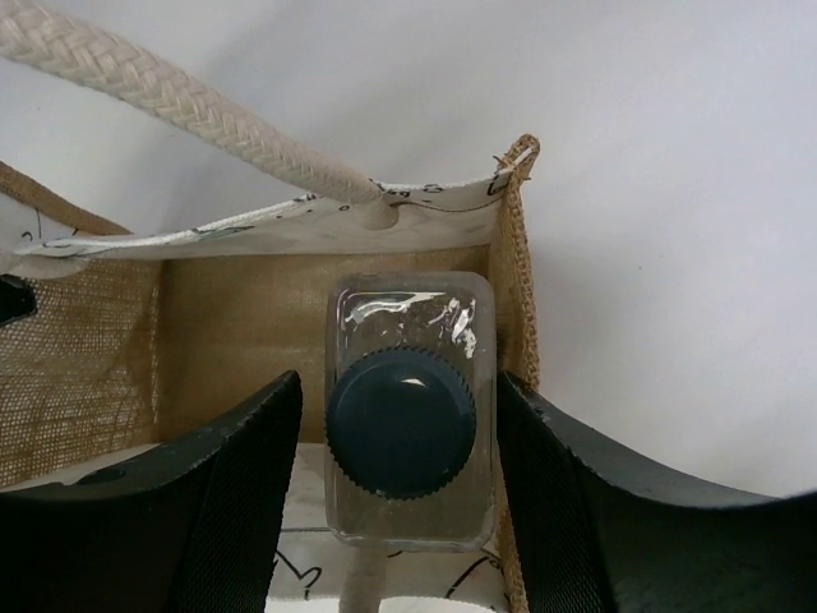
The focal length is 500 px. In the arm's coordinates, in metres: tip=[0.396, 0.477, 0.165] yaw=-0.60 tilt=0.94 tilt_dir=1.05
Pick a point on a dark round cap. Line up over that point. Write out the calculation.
Dark round cap: at (401, 423)
Spot straight below the gripper: (395, 378)
Error right in the picture ≈ 0.006 m
Error up in the picture ≈ -0.008 m
Picture right, in the arm's axes = (cos(yaw), sin(yaw)) = (cos(-0.60), sin(-0.60)) = (0.825, -0.565)
Picture up, in the arm's axes = (-sin(yaw), cos(yaw)) = (0.565, 0.825)
Move = error right × picture right + error up × picture up = 0.006 × (0.825, -0.565) + (-0.008) × (0.565, 0.825) = (0.000, -0.010) m
Target = tip + move = (0.396, 0.477) + (0.000, -0.010) = (0.396, 0.467) m
Length of the move = √(0.000² + (-0.010)²) = 0.010 m
Already lined up (within 0.02 m)? 0.010 < 0.02, so yes
